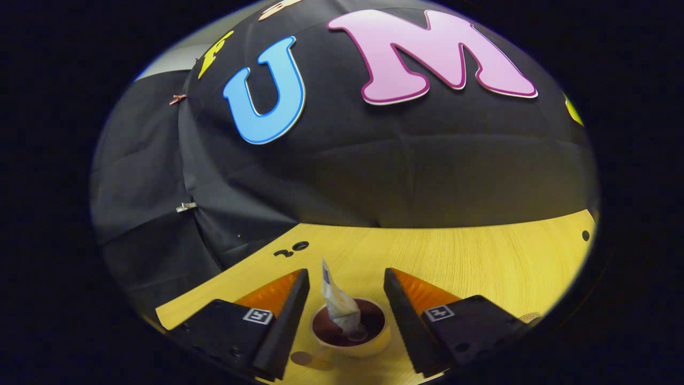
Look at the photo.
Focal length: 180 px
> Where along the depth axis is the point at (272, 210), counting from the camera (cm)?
~61.4 cm.
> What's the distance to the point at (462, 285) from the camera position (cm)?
~19.4 cm.
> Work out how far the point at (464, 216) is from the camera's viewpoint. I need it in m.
~0.326 m.
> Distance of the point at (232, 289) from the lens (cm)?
~28.7 cm.
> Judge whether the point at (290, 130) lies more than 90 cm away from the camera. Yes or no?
No.
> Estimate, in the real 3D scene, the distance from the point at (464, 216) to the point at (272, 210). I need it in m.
~0.619 m.
